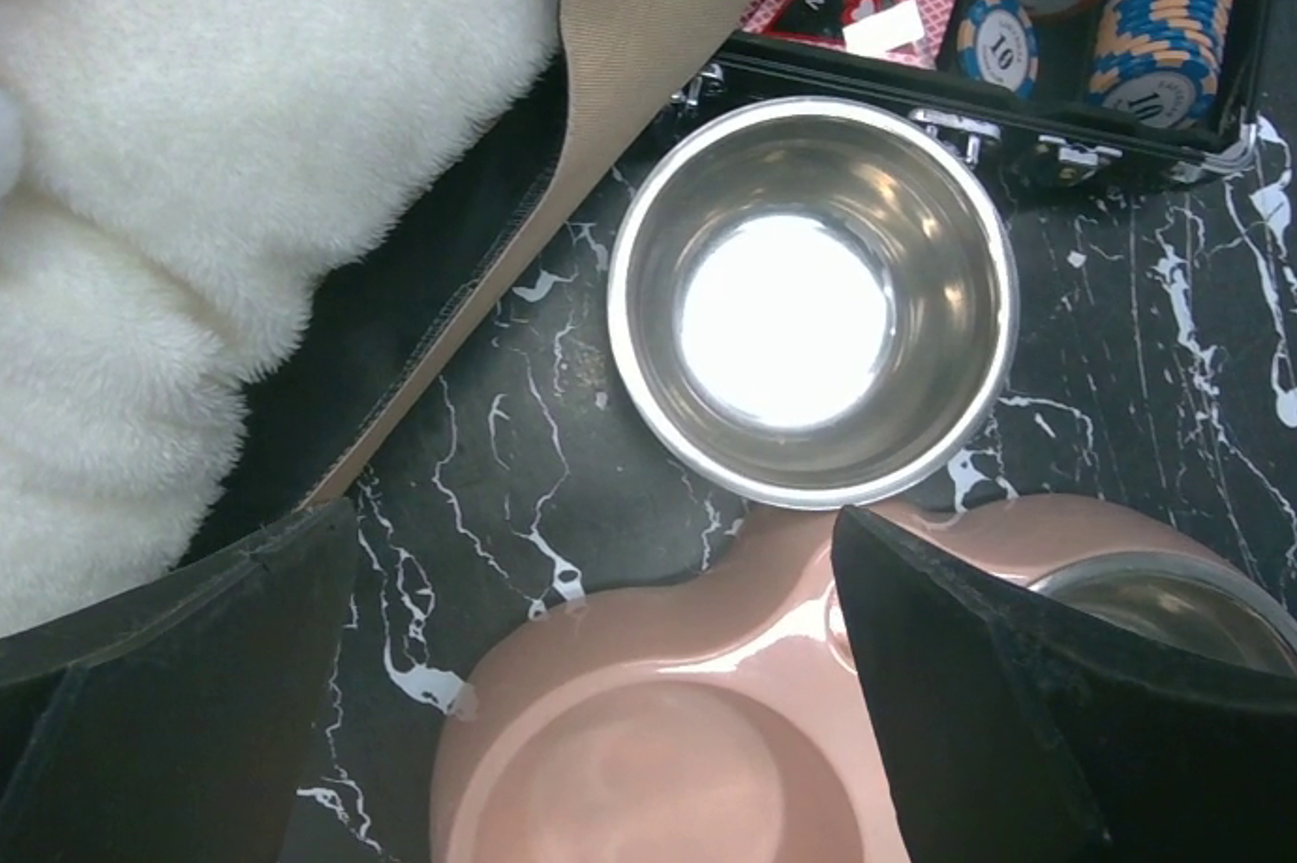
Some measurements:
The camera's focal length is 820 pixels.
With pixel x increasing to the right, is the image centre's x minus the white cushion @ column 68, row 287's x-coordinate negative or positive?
Positive.
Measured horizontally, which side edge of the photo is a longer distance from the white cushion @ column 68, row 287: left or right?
Right.
